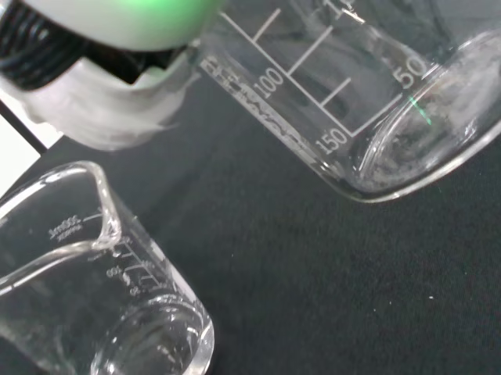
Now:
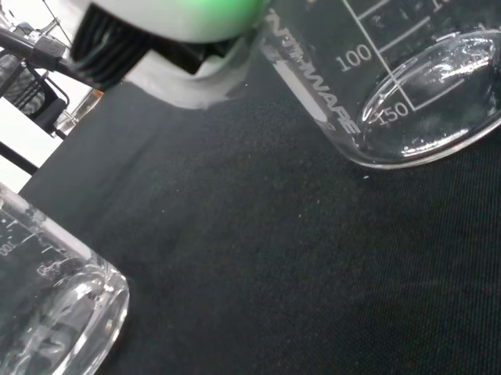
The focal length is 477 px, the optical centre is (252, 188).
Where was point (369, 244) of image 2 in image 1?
[440, 356]
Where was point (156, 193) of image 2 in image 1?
[219, 231]
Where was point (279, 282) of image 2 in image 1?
[363, 364]
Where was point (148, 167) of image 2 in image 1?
[203, 198]
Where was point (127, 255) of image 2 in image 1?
[200, 288]
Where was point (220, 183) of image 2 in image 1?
[291, 248]
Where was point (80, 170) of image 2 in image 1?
[113, 167]
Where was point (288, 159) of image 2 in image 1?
[359, 251]
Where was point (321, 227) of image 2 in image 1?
[397, 328]
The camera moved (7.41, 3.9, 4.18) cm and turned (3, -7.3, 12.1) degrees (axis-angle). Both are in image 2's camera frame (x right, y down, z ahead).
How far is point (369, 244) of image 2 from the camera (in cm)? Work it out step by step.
Match in image 1: (440, 356)
Lens distortion: small
With the camera's turn undone = (440, 356) rotated by (-3, 7.3, -12.1) degrees = (556, 343)
Disparity in x = 556 − 369 = 187 px
Pixels from centre = 556 − 252 = 304 px
Depth = (focal length × move right − pixels from centre × move ahead) ÷ disparity = (477 × 7.41 − 304 × 4.18) ÷ 187 = (3534.57 − 1270.72) ÷ 187 = 2263.85 ÷ 187 = 12.1 cm
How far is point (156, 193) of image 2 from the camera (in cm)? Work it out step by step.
Match in image 1: (219, 231)
Lens distortion: small
With the camera's turn undone = (219, 231) rotated by (-3, 7.3, -12.1) degrees = (292, 256)
Disparity in x = 292 − 156 = 136 px
Pixels from centre = 292 − 252 = 40 px
Depth = (focal length × move right − pixels from centre × move ahead) ÷ disparity = (477 × 7.41 − 40 × 4.18) ÷ 136 = (3534.57 − 167.2) ÷ 136 = 3367.37 ÷ 136 = 24.8 cm
